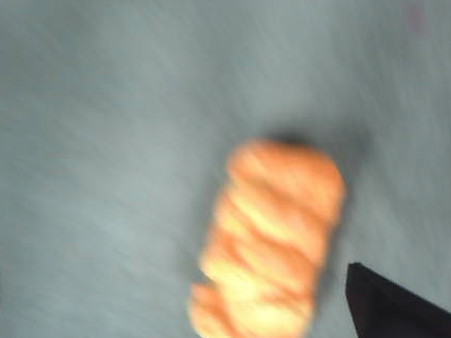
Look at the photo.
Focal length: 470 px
Euclidean distance to the bread from fingertips ... 11.6 cm
